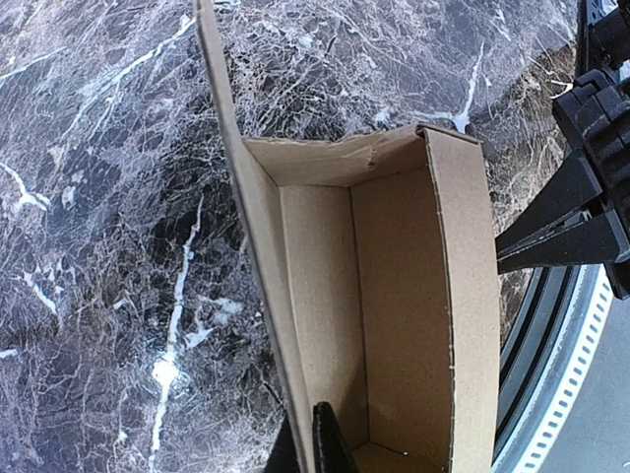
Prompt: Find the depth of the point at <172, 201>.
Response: About 0.200 m.

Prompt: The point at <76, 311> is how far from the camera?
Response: About 0.185 m.

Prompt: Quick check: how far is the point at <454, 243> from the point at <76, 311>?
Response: About 0.223 m.

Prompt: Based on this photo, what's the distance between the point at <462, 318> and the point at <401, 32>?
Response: About 0.234 m.

